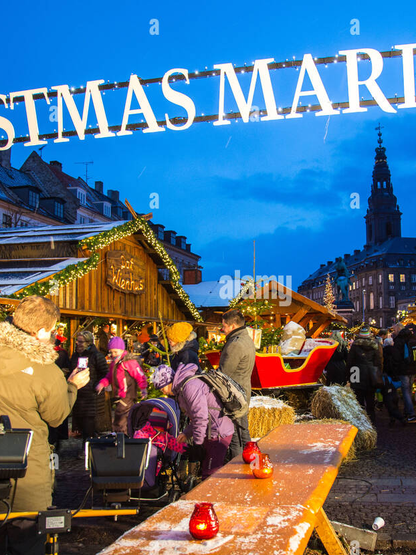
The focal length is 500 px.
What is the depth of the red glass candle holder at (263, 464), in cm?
362.1
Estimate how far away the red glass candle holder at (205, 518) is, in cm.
245.3
